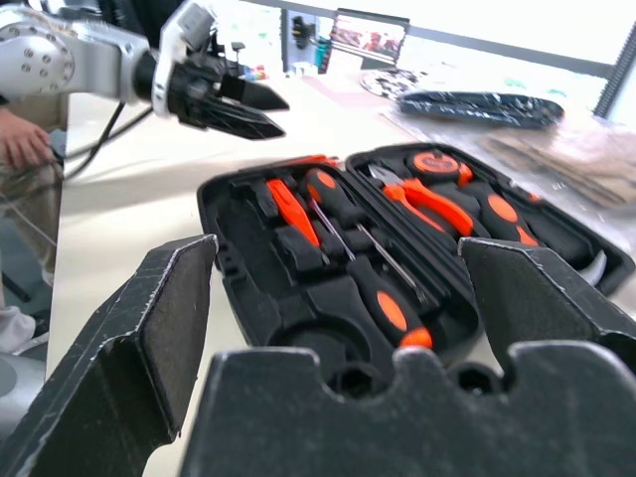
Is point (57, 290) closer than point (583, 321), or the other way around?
point (583, 321)

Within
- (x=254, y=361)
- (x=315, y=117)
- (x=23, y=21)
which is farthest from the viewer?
(x=315, y=117)

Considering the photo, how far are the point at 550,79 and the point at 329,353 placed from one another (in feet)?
3.282

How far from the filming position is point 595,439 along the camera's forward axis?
1.59 inches

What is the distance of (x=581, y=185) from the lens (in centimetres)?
42.3

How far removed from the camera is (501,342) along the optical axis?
8.4 cm

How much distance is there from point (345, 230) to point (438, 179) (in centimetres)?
12.9

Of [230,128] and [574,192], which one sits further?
[574,192]

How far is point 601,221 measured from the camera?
391 mm

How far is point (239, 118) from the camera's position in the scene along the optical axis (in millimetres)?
366

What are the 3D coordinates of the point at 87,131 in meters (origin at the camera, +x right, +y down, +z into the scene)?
(-0.296, -0.137, 0.508)

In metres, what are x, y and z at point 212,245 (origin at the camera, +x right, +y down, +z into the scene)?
(-0.026, 0.002, 0.102)

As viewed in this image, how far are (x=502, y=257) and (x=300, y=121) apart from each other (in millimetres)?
525

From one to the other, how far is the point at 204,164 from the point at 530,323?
42.1cm

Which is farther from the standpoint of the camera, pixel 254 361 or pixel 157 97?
pixel 157 97

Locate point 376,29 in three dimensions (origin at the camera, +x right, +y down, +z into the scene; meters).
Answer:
(0.161, -0.540, 1.017)

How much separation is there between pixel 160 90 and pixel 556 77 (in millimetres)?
944

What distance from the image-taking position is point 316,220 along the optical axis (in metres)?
0.340

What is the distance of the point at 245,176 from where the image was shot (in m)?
0.377

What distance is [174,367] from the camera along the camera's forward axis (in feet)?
0.226

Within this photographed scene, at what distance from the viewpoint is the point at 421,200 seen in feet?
1.184

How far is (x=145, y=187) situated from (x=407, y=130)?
1.190 feet

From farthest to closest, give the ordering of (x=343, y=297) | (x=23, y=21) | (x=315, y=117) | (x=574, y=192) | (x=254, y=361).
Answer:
(x=315, y=117), (x=574, y=192), (x=23, y=21), (x=343, y=297), (x=254, y=361)
